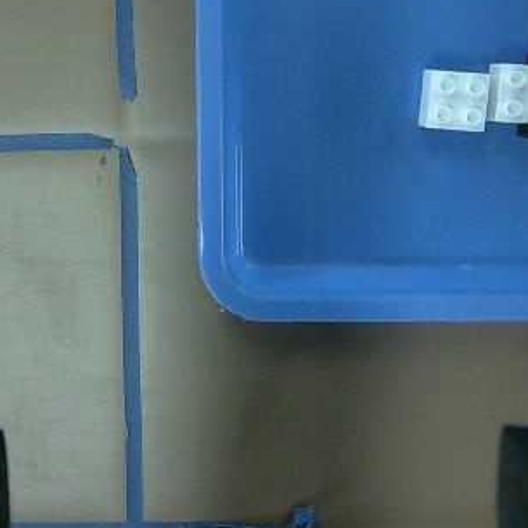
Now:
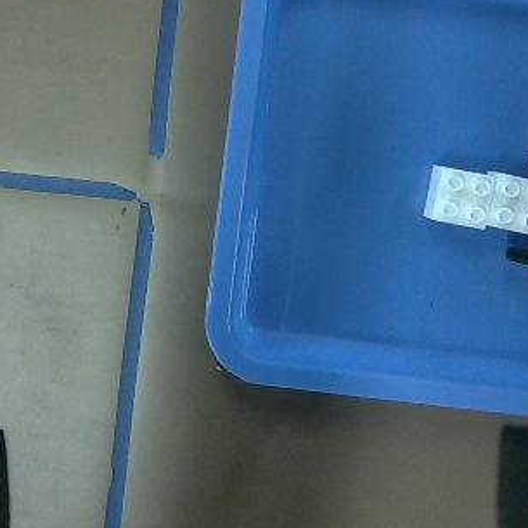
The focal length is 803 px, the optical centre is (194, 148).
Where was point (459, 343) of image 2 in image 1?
[472, 254]
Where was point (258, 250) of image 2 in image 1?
[249, 183]
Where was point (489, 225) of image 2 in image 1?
[494, 122]
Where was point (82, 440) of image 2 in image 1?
[93, 399]
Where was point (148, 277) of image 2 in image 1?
[137, 226]
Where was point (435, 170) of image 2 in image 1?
[425, 75]
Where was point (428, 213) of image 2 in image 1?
[422, 122]
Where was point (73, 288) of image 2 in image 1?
[62, 246]
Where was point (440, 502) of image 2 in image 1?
[471, 420]
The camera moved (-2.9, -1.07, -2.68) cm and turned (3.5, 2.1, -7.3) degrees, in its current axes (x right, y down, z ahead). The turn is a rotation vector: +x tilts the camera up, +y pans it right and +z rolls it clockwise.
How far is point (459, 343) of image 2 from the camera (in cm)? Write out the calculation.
In image 1: (472, 254)
Lens distortion: small
With the camera's turn undone = (472, 254) rotated by (-3.5, -2.1, 7.3) degrees = (424, 335)
Parallax in x = 424 - 459 = -35 px
Pixels from centre = 424 - 194 = 230 px
Depth = (focal length × move right - pixels from centre × move ahead) / parallax = (803 × (-2.9) - 230 × (-2.68)) / (-35) = (-2328.7 - (-616.4)) / (-35) = -1712.3 / (-35) = 48.9 cm
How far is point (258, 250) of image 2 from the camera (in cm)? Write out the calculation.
In image 1: (249, 183)
Lens distortion: small
With the camera's turn undone = (249, 183) rotated by (-3.5, -2.1, 7.3) degrees = (212, 237)
Parallax in x = 212 - 258 = -46 px
Pixels from centre = 212 - 194 = 18 px
Depth = (focal length × move right - pixels from centre × move ahead) / parallax = (803 × (-2.9) - 18 × (-2.68)) / (-46) = (-2328.7 - (-48.24)) / (-46) = -2280.46 / (-46) = 49.6 cm
